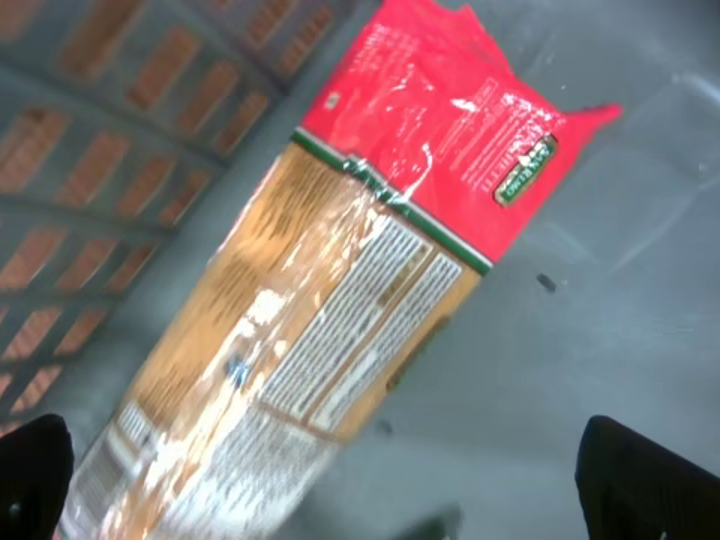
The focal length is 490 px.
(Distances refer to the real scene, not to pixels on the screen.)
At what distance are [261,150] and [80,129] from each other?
0.259 feet

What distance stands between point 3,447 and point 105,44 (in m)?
0.103

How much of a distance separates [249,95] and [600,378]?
6.62 inches

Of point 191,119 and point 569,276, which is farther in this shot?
point 569,276

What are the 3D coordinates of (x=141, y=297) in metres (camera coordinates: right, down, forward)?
(-0.099, 0.013, 0.213)

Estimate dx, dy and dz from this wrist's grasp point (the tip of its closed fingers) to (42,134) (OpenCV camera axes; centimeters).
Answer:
(-7.8, -7.1, 3.1)

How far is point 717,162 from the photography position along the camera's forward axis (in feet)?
0.589

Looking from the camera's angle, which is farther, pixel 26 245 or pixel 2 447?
pixel 26 245

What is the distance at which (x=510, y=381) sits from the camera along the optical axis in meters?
0.194

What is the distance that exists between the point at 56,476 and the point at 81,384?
0.159 m

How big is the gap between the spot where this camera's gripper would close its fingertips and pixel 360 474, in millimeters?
123

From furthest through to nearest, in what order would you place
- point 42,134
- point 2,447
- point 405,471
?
1. point 405,471
2. point 42,134
3. point 2,447

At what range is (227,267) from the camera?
0.183 m

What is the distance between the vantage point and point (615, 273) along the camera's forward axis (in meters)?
0.186

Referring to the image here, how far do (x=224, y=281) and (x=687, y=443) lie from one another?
0.177 m

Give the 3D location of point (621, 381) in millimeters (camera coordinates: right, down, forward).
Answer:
(95, 41, 187)

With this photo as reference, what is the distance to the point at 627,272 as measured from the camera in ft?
0.609

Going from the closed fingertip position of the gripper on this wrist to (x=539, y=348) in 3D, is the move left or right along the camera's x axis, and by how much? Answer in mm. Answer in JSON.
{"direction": "right", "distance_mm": 77}

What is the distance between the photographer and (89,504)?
184mm

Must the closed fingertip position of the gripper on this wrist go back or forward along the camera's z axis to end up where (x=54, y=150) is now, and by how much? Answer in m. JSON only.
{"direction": "forward", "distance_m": 0.038}

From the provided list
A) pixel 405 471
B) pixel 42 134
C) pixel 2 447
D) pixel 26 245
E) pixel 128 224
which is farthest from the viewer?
pixel 405 471

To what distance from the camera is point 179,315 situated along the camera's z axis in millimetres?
196

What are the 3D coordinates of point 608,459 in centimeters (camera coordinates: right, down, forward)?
(4.3, 3.3, 8.9)

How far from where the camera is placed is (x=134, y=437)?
0.183 m

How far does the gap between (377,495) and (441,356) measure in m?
0.065

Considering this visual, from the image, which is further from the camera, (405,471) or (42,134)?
(405,471)

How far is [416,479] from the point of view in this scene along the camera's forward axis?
201 mm
